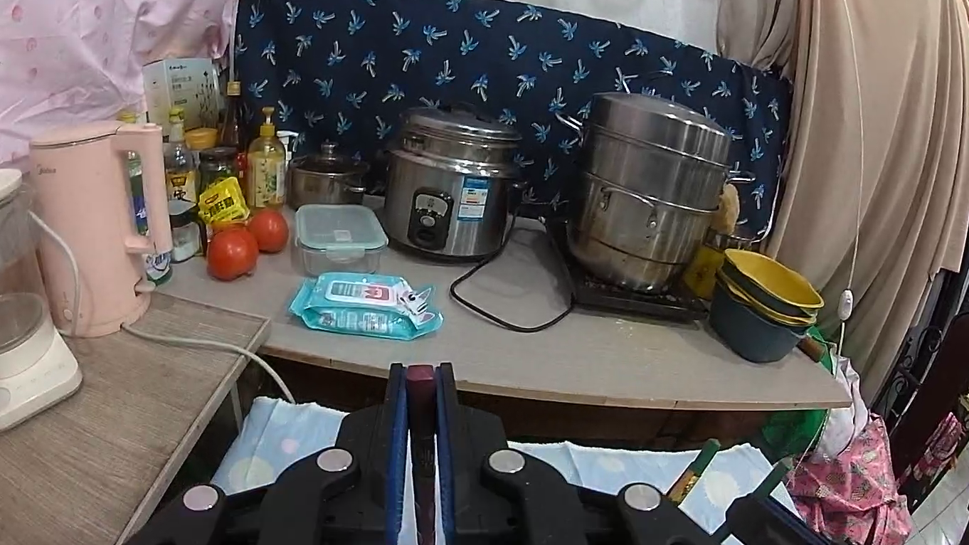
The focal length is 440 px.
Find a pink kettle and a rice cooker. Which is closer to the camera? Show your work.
Pink kettle: at (82, 179), depth ≈ 36.1 cm
Rice cooker: at (453, 170), depth ≈ 72.5 cm
Depths: 36.1 < 72.5
Closer to the camera: pink kettle
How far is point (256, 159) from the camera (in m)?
0.845
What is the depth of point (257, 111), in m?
1.009
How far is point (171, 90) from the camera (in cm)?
76.2
